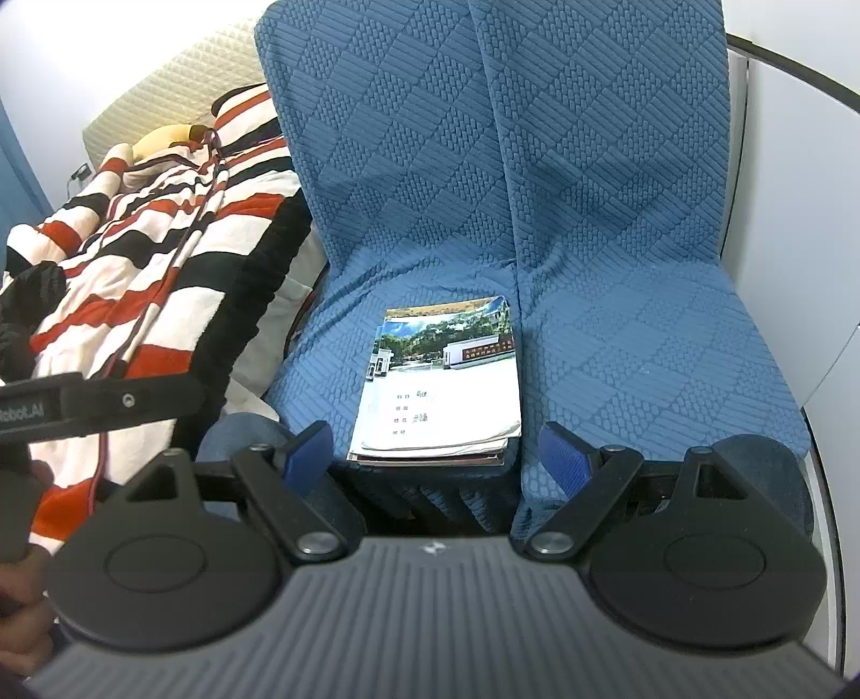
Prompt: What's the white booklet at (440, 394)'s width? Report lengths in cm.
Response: 17.3 centimeters

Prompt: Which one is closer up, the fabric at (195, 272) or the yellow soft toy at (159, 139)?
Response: the fabric

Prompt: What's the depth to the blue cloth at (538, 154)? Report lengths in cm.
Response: 48.1 centimeters

